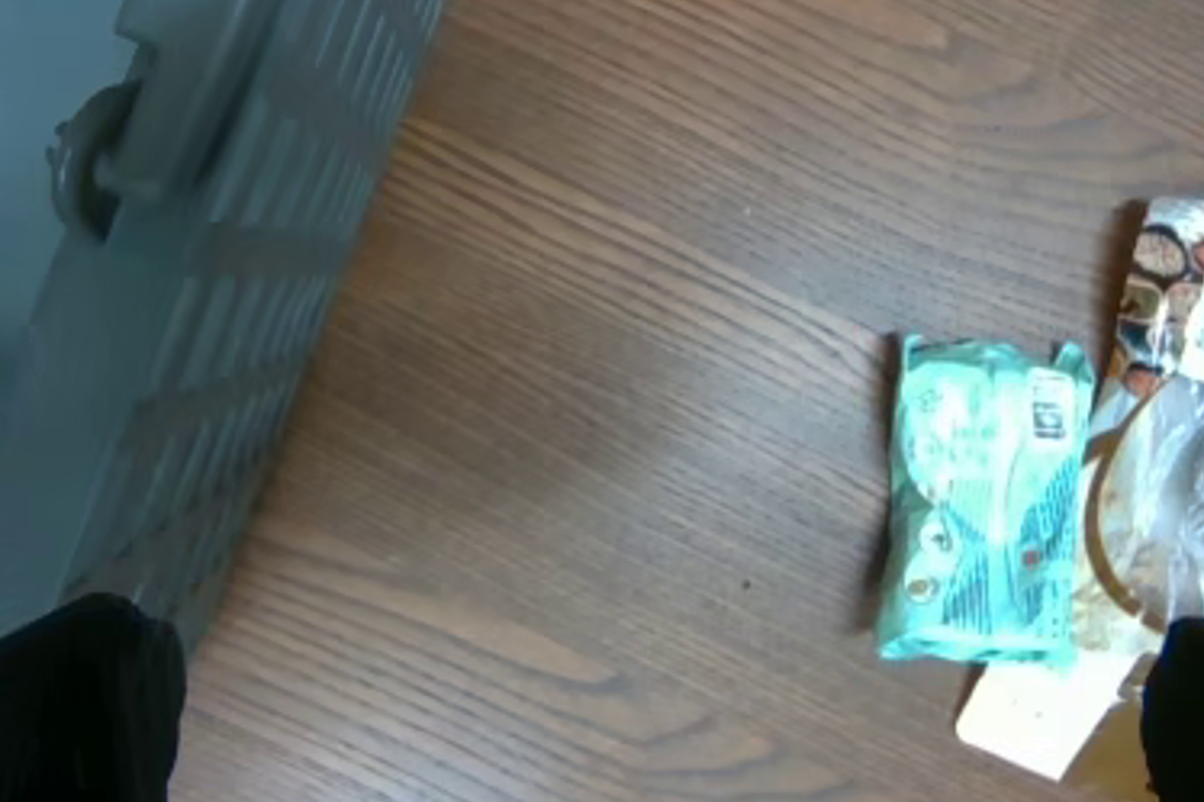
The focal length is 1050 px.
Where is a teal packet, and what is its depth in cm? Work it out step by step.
Pixel: (993, 404)
Edge pixels: (973, 661), (996, 346)
Apparent size = sqrt((996 - 973)^2 + (661 - 346)^2) = 316 px
True size: about 11.5 cm
Distance from the camera = focal length * true size / apparent size = 1050 * 11.5 / 316 = 38.2 cm
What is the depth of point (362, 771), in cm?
40.2
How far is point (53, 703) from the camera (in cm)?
8.0
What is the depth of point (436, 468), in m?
0.405
